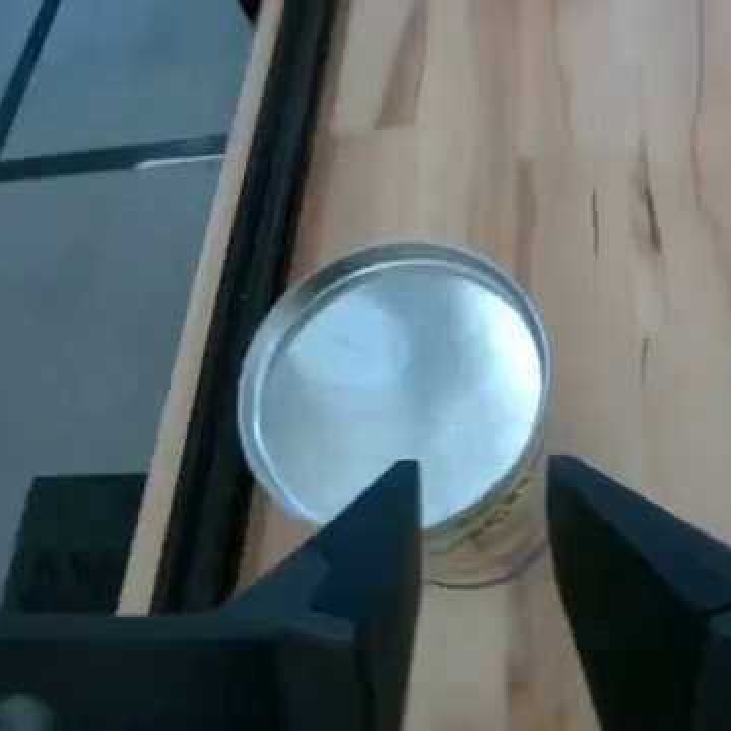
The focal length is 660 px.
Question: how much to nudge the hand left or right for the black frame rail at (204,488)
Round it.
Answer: 0.09 m left, roughly.

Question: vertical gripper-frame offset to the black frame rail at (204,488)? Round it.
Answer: Nudge it 0.06 m down.

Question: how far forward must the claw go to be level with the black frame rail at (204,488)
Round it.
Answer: 0.11 m more.

